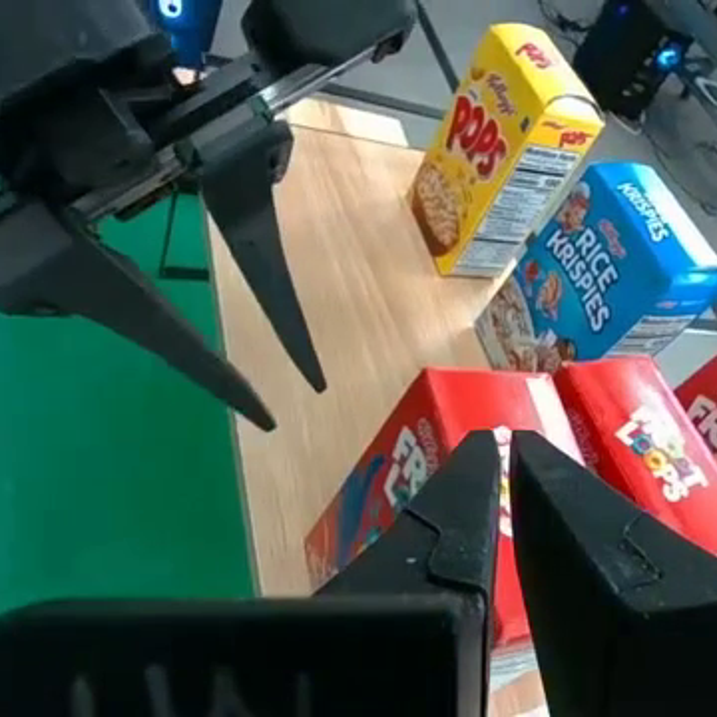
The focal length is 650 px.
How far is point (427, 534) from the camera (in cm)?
7.0
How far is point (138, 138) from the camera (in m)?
0.158
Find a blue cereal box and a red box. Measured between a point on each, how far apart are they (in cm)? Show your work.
Blue cereal box: pixel (620, 275), depth ≈ 28.3 cm
Red box: pixel (646, 451), depth ≈ 18.6 cm
Difference in the image plane ≈ 6.5 cm
Depth difference = 28.3 - 18.6 = 9.7 cm
Total distance = √(difference in the image plane² + depth difference²) = √(6.5² + 9.7²) = 11.7 cm
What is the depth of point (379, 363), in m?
0.328
